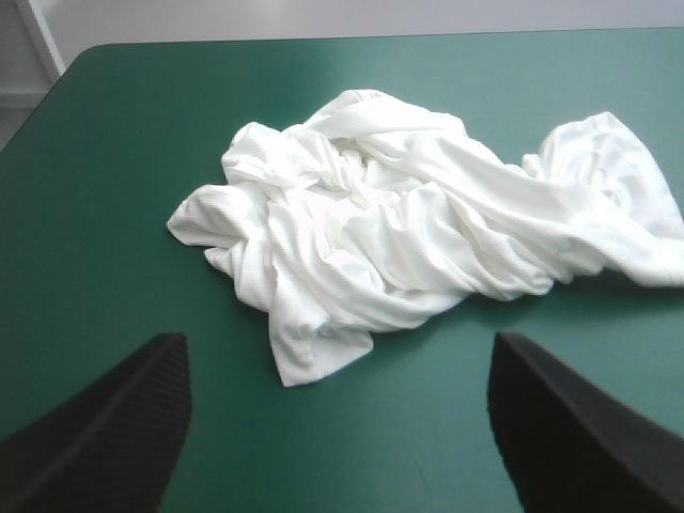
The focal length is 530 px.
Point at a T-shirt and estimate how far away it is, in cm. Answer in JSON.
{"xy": [428, 223], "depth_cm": 34.6}
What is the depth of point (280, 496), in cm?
26.5
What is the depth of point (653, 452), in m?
0.07
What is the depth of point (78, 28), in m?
2.26
